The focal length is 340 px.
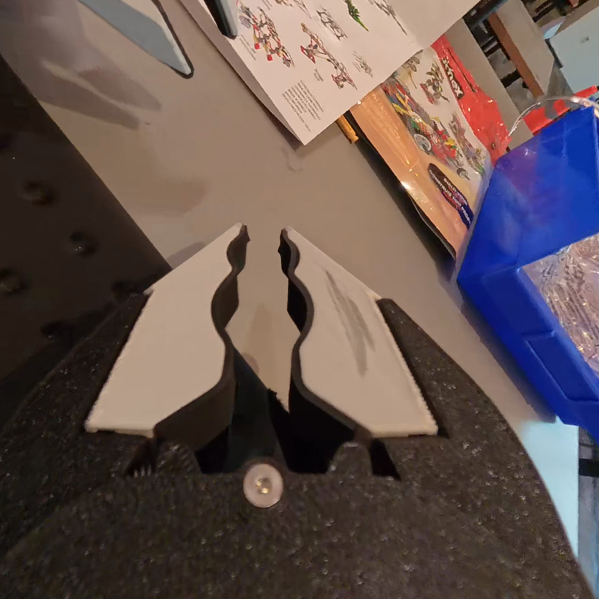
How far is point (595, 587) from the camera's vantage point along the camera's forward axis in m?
1.997

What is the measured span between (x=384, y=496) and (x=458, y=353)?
258 millimetres

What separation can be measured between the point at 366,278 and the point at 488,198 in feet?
0.794

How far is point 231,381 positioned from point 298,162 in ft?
0.603

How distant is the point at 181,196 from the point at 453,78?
16.96 inches

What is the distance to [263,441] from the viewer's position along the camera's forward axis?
0.142 m

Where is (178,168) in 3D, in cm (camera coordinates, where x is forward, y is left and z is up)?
(16.3, 6.3, 6.8)

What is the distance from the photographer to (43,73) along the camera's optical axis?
5.12 inches

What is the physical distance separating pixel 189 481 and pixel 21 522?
0.025 meters

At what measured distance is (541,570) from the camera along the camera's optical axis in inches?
2.12

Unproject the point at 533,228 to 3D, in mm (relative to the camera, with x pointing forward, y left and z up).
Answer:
(283, -181, 58)

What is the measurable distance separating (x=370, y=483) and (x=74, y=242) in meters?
0.114

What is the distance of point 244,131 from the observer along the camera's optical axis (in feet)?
0.645

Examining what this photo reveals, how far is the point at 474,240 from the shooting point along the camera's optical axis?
339 mm

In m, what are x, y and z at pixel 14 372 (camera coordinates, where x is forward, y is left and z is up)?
(0.094, 0.083, -0.021)

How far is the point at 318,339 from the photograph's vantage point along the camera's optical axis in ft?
0.277

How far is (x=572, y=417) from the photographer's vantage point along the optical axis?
33.9 cm

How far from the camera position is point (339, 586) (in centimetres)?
4.6
